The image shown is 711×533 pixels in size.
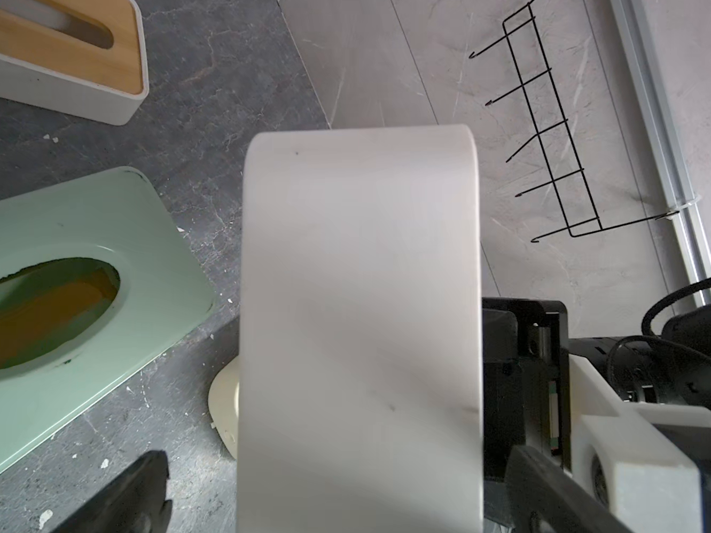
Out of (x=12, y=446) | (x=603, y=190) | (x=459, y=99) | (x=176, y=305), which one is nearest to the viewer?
(x=12, y=446)

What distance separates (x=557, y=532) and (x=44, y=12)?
20.09 inches

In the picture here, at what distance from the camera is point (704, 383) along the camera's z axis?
165mm

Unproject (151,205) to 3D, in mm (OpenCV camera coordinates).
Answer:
(-134, -37, 231)

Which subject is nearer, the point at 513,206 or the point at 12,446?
the point at 12,446

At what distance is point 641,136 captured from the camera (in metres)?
0.542

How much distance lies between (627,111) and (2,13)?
29.23 inches

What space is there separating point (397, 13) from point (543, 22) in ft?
0.789

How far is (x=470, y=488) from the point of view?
0.268 feet

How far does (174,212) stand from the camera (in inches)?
17.26

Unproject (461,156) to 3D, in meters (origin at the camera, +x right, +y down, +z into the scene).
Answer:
(0.024, -0.024, 0.085)

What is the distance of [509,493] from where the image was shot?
0.325ft

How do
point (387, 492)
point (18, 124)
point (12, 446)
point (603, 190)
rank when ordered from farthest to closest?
point (603, 190), point (18, 124), point (12, 446), point (387, 492)

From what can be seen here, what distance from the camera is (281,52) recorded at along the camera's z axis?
66.5cm

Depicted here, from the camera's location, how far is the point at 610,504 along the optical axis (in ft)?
0.313

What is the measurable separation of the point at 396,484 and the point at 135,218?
0.217 metres

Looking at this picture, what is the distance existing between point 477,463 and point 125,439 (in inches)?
15.42

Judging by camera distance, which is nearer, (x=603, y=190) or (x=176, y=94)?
(x=176, y=94)

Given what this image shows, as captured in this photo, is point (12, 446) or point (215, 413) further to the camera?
point (215, 413)

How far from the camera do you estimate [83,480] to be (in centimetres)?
31.7

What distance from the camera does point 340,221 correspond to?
0.085 metres

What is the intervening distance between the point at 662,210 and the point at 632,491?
62.8 centimetres

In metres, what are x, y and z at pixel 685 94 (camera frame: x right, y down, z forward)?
(0.443, -0.216, 0.504)
